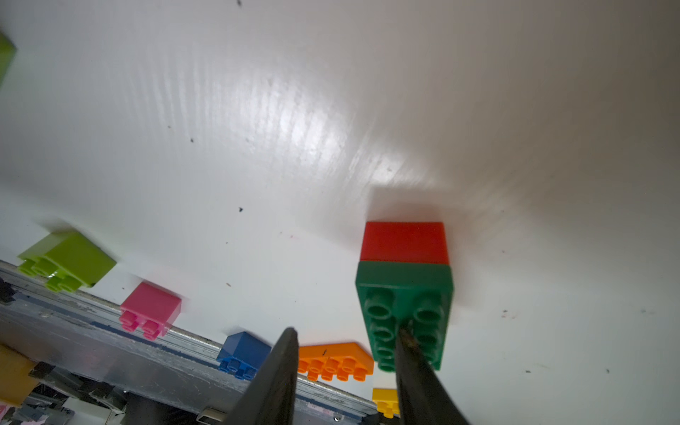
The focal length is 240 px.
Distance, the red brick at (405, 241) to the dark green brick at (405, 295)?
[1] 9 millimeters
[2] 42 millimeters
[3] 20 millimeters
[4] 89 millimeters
3
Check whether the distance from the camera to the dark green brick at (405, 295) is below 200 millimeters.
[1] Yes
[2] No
1
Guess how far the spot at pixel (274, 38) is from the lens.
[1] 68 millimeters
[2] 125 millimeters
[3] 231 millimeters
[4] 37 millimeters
1
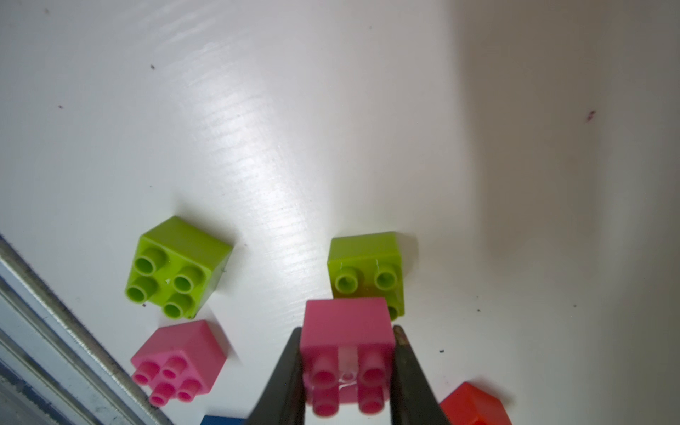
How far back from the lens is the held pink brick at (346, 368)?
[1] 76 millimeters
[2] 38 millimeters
1
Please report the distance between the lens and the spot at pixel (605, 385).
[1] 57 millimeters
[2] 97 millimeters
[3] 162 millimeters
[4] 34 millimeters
3
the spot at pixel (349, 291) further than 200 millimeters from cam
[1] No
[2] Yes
1
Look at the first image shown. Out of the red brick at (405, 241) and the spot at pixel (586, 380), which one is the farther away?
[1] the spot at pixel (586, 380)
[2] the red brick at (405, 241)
1
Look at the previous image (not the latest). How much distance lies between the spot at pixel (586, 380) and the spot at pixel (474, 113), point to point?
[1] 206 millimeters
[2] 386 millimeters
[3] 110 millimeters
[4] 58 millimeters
1
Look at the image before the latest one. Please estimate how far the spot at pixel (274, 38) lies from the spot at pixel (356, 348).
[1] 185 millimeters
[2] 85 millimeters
1
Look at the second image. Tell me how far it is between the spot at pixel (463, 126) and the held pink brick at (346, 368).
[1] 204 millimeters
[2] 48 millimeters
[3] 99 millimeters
3
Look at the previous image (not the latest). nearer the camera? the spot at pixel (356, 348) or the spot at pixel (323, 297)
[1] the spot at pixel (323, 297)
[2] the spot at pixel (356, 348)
1
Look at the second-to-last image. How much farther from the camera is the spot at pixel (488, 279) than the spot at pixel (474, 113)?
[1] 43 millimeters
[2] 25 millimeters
1
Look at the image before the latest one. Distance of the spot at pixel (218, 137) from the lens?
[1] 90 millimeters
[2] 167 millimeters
1
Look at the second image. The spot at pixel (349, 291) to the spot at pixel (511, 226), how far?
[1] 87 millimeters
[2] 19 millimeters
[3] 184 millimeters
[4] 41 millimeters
1
